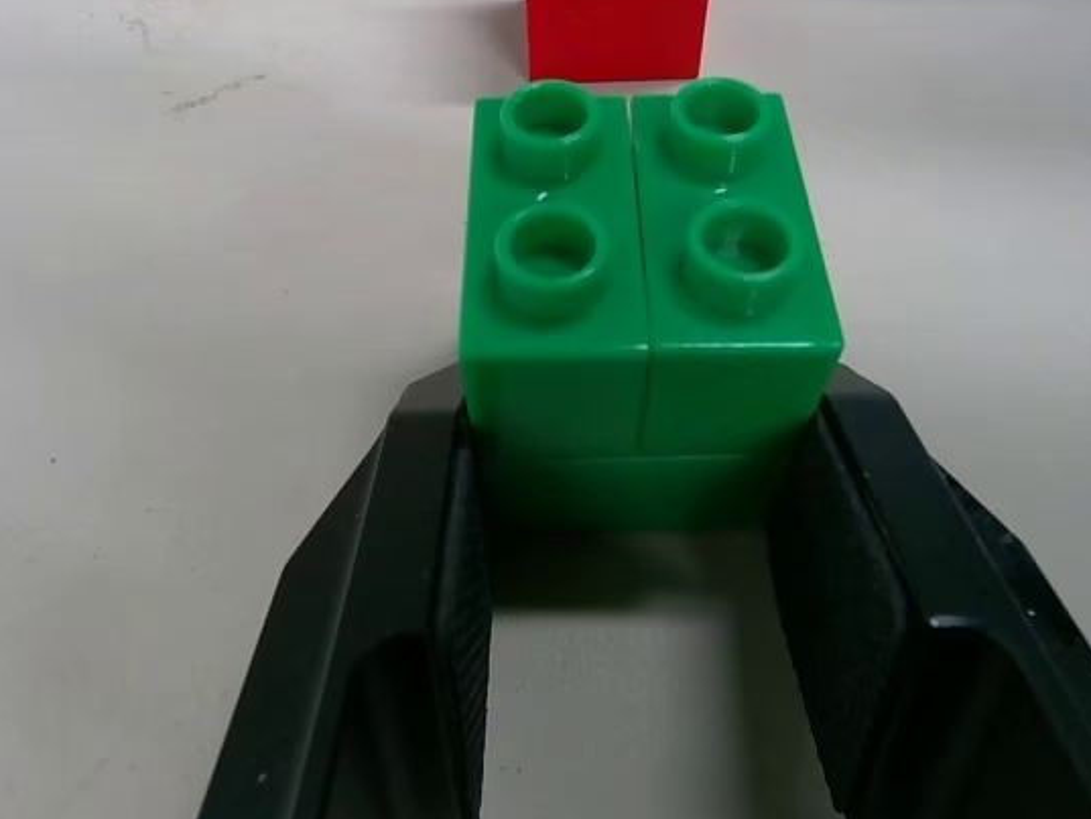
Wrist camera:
Grasp planning: width of the green cube @ (744,334)? Tell me briefly. Answer: The physical width of the green cube @ (744,334) comes out to 1.6 cm.
What's the span of the green cube @ (744,334) along its longest direction? Tell me briefly. Answer: Along its longest axis, the green cube @ (744,334) measures 3.9 cm.
Need depth of the green cube @ (744,334) from the camera. Tell me briefly. Answer: The z-distance from the camera to the green cube @ (744,334) is 6.9 cm.
